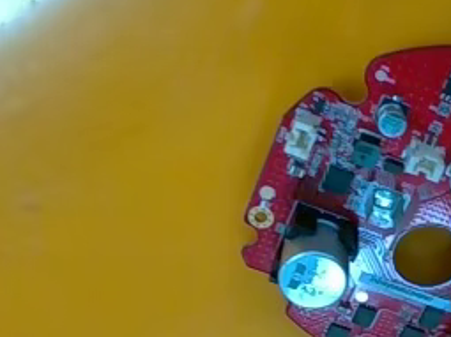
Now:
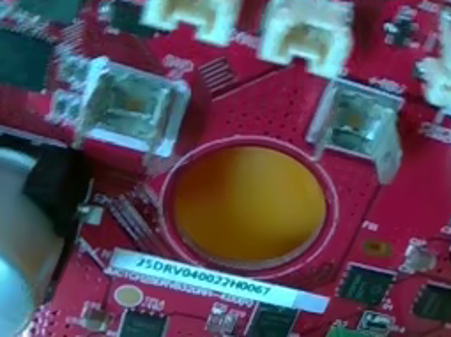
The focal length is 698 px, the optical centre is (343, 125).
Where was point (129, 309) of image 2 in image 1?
[360, 304]
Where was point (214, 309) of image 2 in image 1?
[403, 307]
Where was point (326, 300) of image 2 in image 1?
out of view
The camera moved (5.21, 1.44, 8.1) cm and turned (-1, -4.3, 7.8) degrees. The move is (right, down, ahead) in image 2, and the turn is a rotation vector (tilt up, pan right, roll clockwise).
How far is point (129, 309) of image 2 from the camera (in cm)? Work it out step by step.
Same point in image 1: (360, 304)
Lens distortion: small
Corrected for the turn = (360, 304) rotated by (1, 4.3, -7.8) degrees = (436, 285)
Shift in x = 436 - 129 = 307 px
Pixels from centre = 436 - 343 = 93 px
Depth = (focal length × move right - pixels from centre × move ahead) / shift = (698 × 5.21 - 93 × 8.1) / 307 = (3636.58 - 753.3) / 307 = 2883.28 / 307 = 9.4 cm
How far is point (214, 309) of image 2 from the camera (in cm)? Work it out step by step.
Same point in image 1: (403, 307)
Lens distortion: small
Corrected for the turn = (403, 307) rotated by (1, 4.3, -7.8) degrees = (479, 282)
Shift in x = 479 - 214 = 265 px
Pixels from centre = 479 - 343 = 136 px
Depth = (focal length × move right - pixels from centre × move ahead) / shift = (698 × 5.21 - 136 × 8.1) / 265 = (3636.58 - 1101.6) / 265 = 2534.98 / 265 = 9.6 cm
